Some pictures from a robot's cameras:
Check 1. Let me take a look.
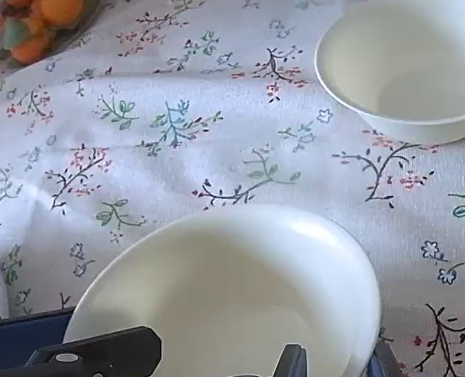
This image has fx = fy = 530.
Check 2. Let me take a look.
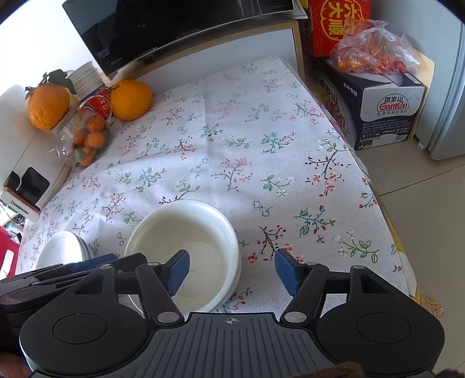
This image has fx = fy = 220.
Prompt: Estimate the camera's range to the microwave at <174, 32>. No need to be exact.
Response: It's about 13 inches away.

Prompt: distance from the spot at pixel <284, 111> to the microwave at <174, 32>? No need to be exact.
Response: Looks like 11 inches.

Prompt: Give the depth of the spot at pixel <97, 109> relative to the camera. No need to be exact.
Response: Close to 16 inches.

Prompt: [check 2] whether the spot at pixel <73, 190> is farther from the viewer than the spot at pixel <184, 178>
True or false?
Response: True

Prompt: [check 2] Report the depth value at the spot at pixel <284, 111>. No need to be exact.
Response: 12 inches or so.

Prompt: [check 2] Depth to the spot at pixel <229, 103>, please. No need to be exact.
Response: I'd say 14 inches.

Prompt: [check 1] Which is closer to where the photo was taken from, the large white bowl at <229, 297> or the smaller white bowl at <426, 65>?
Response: The large white bowl, by the look of it.

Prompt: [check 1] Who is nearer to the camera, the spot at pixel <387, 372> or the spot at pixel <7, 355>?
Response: The spot at pixel <387, 372> is in front.

